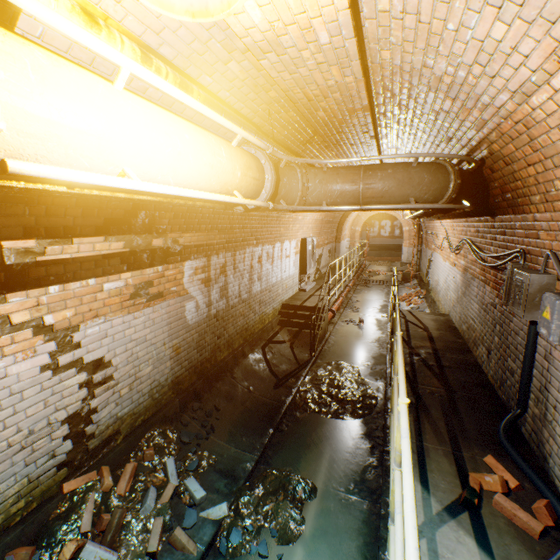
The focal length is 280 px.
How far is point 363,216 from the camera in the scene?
21234 millimetres

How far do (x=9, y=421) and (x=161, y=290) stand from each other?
6.46ft

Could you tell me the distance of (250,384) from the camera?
5.57m

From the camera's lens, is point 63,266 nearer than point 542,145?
No

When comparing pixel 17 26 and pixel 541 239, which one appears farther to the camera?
pixel 541 239

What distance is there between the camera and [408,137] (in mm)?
4434

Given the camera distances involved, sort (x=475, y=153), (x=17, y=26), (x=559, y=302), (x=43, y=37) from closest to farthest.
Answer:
(x=17, y=26)
(x=43, y=37)
(x=559, y=302)
(x=475, y=153)

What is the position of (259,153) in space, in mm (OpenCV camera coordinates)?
(-187, -1151, 2549)

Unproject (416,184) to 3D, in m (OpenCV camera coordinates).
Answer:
(1.42, -1.00, 2.92)

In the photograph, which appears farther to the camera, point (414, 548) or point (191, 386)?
point (191, 386)

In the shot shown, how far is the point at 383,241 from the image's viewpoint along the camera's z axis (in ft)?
115

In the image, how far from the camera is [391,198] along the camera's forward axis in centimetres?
303

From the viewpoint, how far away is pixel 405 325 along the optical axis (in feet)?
21.9

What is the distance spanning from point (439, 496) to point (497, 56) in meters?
3.47

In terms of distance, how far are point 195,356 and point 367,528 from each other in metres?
3.34

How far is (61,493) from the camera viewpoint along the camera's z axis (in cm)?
284

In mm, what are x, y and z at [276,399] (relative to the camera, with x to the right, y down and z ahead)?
(-58, 2256, 5289)

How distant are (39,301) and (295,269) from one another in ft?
25.1

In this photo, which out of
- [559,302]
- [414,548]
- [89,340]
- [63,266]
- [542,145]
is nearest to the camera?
[414,548]

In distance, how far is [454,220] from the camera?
257 inches

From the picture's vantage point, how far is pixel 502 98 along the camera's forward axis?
7.18 feet

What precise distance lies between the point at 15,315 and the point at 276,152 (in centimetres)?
272

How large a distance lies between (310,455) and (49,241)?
167 inches
